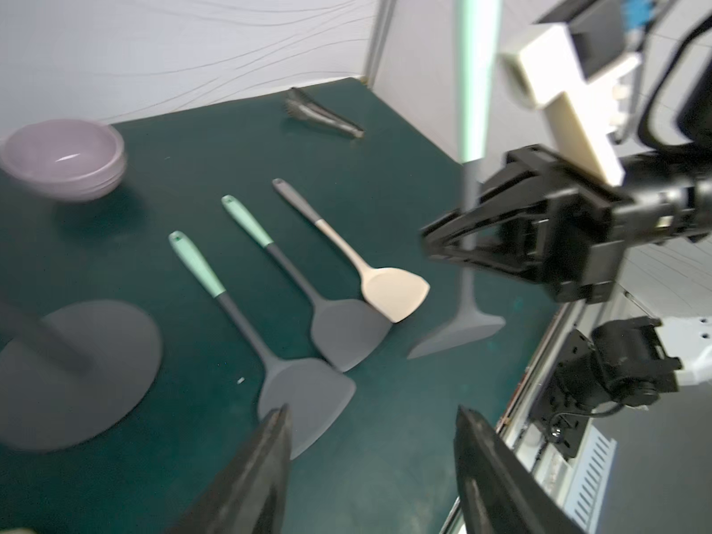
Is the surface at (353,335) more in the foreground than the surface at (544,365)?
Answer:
Yes.
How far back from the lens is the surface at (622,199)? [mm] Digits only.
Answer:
148
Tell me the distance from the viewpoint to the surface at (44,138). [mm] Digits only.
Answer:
400
